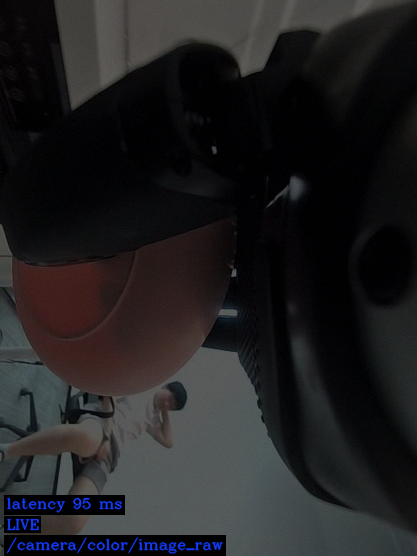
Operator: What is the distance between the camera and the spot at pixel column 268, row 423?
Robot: 0.058 m.
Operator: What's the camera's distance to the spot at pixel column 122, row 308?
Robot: 0.102 m.
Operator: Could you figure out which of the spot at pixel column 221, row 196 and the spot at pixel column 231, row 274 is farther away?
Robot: The spot at pixel column 231, row 274.
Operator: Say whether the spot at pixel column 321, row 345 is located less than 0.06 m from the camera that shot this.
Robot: Yes.
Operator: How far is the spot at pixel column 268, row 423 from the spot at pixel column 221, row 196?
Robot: 0.053 m.
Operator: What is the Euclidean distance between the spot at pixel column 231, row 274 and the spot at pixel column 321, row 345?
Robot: 0.067 m.
